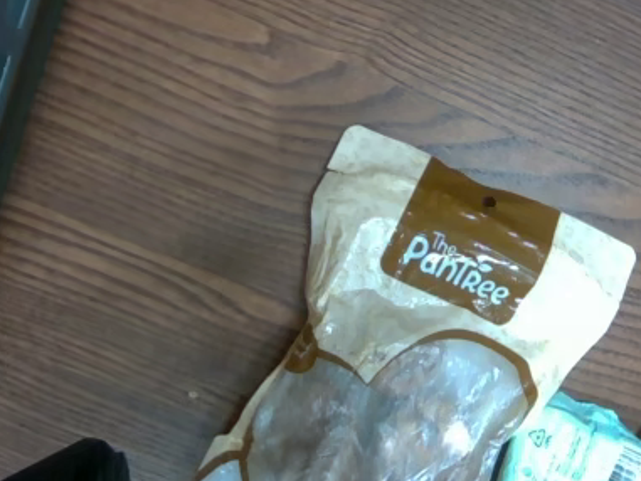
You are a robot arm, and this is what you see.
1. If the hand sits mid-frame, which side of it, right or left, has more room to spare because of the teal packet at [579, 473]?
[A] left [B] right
A
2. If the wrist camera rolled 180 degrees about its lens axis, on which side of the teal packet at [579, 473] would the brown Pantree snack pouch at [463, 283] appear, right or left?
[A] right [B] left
A
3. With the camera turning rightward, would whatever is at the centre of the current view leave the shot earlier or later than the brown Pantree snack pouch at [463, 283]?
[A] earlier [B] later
A
